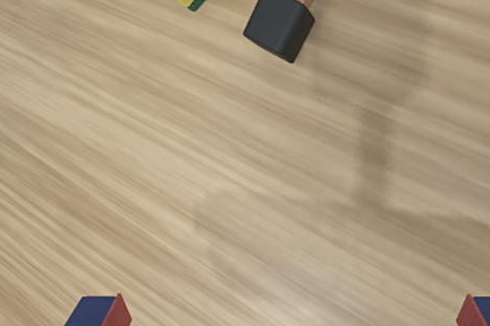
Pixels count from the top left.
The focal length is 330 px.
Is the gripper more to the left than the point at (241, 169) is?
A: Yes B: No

B: No

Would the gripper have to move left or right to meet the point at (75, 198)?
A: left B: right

A: left

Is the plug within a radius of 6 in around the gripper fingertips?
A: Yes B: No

A: Yes

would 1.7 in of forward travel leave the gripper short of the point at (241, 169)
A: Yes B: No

A: Yes

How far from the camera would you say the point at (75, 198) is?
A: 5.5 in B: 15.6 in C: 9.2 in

C: 9.2 in

